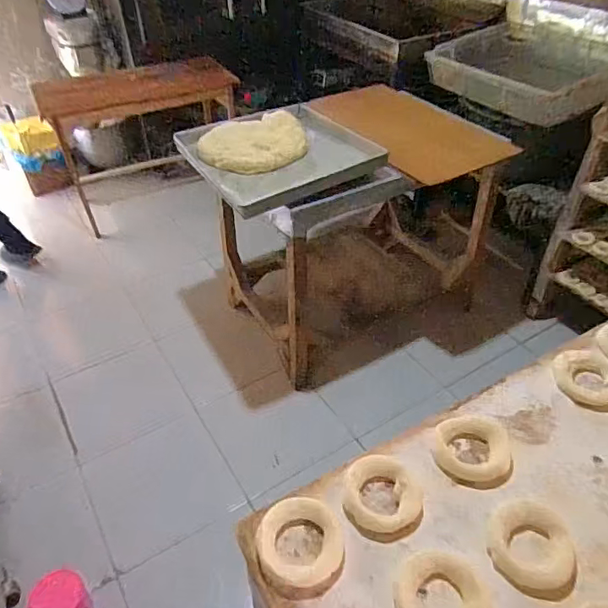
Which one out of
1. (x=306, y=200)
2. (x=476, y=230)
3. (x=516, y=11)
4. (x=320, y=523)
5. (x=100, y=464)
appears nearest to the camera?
(x=320, y=523)

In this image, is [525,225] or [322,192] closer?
[322,192]

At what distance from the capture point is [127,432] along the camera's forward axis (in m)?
1.746

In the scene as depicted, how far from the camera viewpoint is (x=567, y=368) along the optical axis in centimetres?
65.6

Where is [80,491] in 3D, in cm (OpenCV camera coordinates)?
(-68.5, 57.3, 159.1)

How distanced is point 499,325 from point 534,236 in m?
0.390

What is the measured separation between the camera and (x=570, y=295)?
1.989 meters

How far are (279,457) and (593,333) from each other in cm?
126.1

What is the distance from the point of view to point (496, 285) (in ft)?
6.882

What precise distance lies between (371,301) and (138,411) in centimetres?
97.1

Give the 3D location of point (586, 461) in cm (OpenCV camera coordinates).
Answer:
(31.1, 17.3, 57.0)

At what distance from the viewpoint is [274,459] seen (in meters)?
1.763

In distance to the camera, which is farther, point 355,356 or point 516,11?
point 516,11

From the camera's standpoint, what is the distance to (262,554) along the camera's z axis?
0.493m

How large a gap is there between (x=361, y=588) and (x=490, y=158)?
5.694ft

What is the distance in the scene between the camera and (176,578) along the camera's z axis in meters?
1.393

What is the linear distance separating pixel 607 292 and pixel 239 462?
4.793ft

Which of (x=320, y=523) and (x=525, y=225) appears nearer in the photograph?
(x=320, y=523)

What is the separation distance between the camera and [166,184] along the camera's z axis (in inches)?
109.33

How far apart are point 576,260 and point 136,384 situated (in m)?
1.681

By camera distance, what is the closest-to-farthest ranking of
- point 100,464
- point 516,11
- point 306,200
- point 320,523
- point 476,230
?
point 320,523 → point 306,200 → point 100,464 → point 476,230 → point 516,11

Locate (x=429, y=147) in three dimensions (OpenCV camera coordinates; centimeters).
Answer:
(48.9, -61.1, 202.4)

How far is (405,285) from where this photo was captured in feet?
6.978
